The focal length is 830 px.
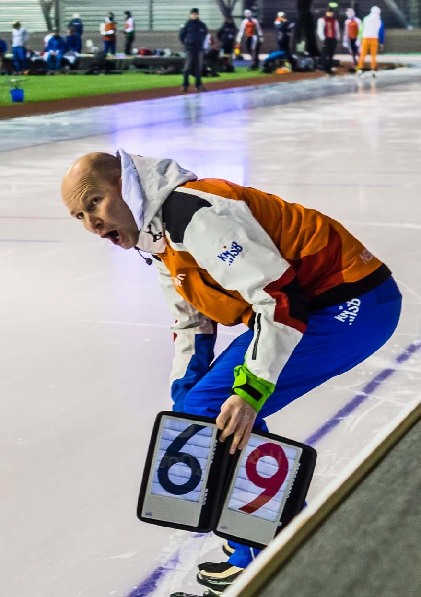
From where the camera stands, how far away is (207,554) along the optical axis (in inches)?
82.7

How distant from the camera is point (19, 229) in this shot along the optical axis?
5.92 metres

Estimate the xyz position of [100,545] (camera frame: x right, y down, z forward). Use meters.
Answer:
(-0.28, 0.63, 2.12)

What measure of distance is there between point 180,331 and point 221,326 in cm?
155

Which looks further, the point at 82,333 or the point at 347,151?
the point at 347,151

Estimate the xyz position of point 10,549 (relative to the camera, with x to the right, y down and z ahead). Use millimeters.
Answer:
(-510, 639, 2113)

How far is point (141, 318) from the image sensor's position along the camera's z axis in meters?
4.07

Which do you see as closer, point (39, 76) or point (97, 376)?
point (97, 376)

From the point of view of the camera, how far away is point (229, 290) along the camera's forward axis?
198cm

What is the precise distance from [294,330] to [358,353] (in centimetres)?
40

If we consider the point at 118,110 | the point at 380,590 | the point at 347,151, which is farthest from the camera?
the point at 118,110

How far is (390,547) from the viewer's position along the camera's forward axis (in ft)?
2.50

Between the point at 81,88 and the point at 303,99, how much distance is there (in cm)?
598

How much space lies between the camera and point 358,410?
2.89 meters

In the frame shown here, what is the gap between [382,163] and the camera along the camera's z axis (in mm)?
8438

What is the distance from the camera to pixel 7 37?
35.8 meters

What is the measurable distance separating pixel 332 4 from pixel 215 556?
2449 cm

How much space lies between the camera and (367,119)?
1248cm

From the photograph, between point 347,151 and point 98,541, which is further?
point 347,151

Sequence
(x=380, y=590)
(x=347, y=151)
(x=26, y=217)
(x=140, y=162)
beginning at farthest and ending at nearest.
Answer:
(x=347, y=151) > (x=26, y=217) > (x=140, y=162) > (x=380, y=590)

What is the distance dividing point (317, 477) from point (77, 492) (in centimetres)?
69

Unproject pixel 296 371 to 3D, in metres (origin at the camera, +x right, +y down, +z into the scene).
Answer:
(0.21, 0.18, 2.06)

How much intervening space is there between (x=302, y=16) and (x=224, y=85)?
6.40m
